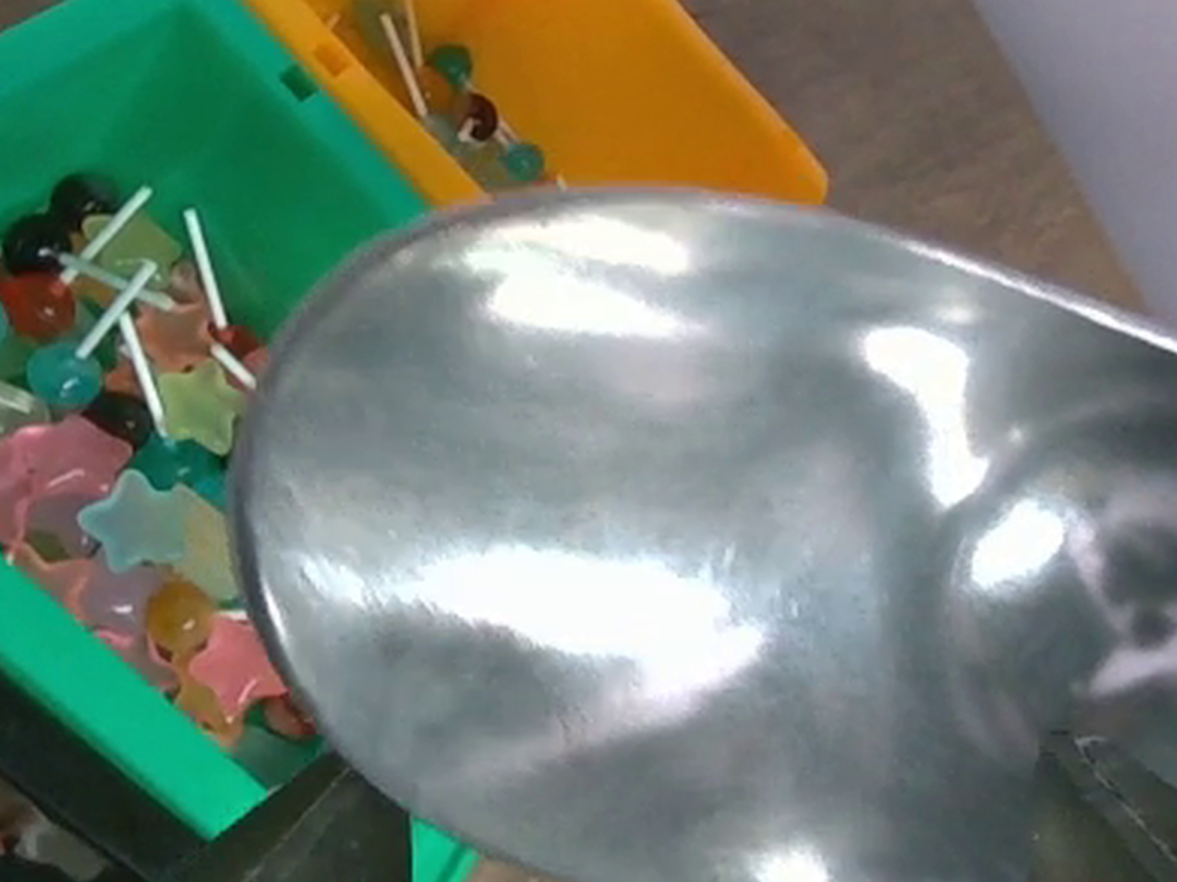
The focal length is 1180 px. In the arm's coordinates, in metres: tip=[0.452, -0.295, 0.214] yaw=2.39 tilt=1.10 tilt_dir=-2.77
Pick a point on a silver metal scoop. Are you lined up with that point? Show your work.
Silver metal scoop: pixel (696, 537)
Spot straight below the gripper: (698, 817)
Offset right in the image ≈ -0.009 m
Offset up in the image ≈ 0.019 m
Image right, in the arm's axes = (cos(yaw), sin(yaw)) = (cos(2.39), sin(2.39)) = (-0.731, 0.683)
Image up, in the arm's axes = (-sin(yaw), cos(yaw)) = (-0.683, -0.731)
Move = offset right * image right + offset up * image up = -0.009 * (-0.731, 0.683) + 0.019 * (-0.683, -0.731) = (-0.006, -0.020) m
Goal = tip + move = (0.452, -0.295) + (-0.006, -0.020) = (0.446, -0.315) m
Distance to move = sqrt((-0.006)^2 + (-0.020)^2) = 0.021 m
Lined up (within 0.02 m)? 0.021 >= 0.02, so no
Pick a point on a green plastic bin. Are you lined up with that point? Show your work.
Green plastic bin: pixel (149, 79)
Spot straight below the gripper: (698, 817)
Offset right in the image ≈ -0.037 m
Offset up in the image ≈ 0.161 m
Image right, in the arm's axes = (cos(yaw), sin(yaw)) = (cos(2.39), sin(2.39)) = (-0.731, 0.683)
Image up, in the arm's axes = (-sin(yaw), cos(yaw)) = (-0.683, -0.731)
Move = offset right * image right + offset up * image up = -0.037 * (-0.731, 0.683) + 0.161 * (-0.683, -0.731) = (-0.083, -0.143) m
Goal = tip + move = (0.452, -0.295) + (-0.083, -0.143) = (0.369, -0.438) m
Distance to move = sqrt((-0.083)^2 + (-0.143)^2) = 0.165 m
Lined up (within 0.02 m)? 0.165 >= 0.02, so no
